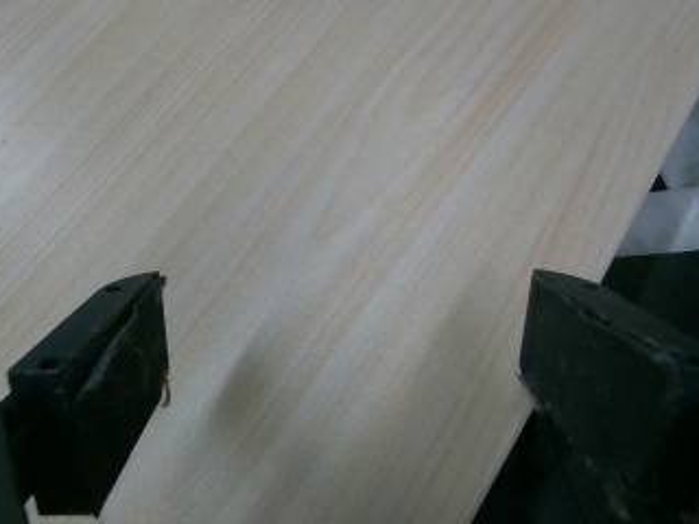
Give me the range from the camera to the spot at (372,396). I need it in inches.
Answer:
4.4 in or so.
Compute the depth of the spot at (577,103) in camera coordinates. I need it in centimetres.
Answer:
13.9 cm, roughly.
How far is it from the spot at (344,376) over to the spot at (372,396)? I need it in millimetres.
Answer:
8 mm
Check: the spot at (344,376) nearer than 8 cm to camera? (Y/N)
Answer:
N
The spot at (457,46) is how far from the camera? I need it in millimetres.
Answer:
Around 152 mm.
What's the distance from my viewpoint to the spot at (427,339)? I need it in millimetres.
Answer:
Close to 116 mm.
